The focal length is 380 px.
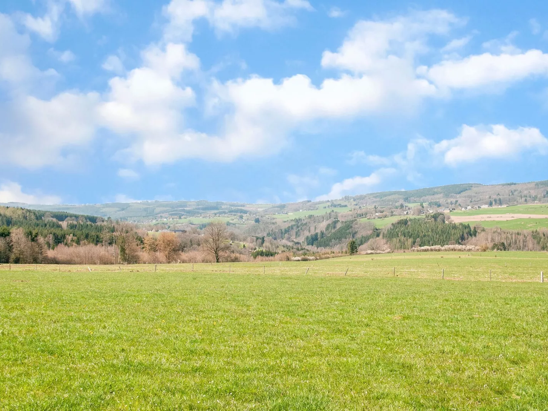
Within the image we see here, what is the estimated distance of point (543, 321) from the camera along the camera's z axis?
19.7 m

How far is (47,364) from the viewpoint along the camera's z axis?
38.3 ft

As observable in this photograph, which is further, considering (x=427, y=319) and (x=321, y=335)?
(x=427, y=319)

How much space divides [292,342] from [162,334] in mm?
5379

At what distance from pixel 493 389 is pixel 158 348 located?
417 inches

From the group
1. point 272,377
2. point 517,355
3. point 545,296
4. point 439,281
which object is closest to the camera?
point 272,377

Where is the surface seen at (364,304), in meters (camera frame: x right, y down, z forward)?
(5.97, 6.56, 25.28)

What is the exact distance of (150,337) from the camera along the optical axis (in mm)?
15359

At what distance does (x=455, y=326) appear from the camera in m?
18.3

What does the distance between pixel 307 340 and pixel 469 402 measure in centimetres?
706

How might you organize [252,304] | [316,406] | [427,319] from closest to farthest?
[316,406] < [427,319] < [252,304]

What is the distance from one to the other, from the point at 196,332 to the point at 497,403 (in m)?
11.4

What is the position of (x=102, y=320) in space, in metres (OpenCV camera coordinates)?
(-8.20, 5.55, 18.42)

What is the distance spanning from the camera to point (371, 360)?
1278cm

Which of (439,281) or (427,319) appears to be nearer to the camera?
(427,319)

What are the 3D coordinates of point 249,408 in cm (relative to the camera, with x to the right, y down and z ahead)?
(-58, 471, 889)

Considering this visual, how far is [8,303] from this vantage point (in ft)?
75.5

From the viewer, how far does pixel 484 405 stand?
917 centimetres

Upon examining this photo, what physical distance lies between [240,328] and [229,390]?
747 cm

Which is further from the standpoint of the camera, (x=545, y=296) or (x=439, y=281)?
(x=439, y=281)

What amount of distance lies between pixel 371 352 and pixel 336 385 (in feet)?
12.0

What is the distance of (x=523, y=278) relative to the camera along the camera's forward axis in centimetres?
5496

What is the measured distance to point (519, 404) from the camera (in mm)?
9215
